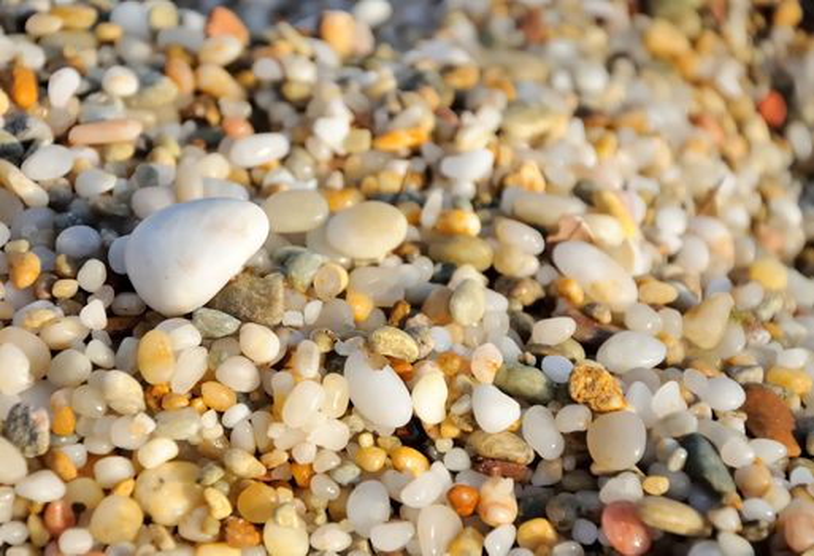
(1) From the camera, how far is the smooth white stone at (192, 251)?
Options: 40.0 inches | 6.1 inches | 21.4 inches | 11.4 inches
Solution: 11.4 inches
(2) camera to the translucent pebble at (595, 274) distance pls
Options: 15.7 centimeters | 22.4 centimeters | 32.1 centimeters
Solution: 32.1 centimeters
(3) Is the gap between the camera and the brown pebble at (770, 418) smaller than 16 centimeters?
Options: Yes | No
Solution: No
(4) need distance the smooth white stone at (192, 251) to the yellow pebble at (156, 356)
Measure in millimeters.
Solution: 19 millimeters
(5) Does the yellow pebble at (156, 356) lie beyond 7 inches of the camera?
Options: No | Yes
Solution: Yes
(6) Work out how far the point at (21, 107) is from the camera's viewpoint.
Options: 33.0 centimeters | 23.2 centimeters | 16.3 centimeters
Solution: 33.0 centimeters
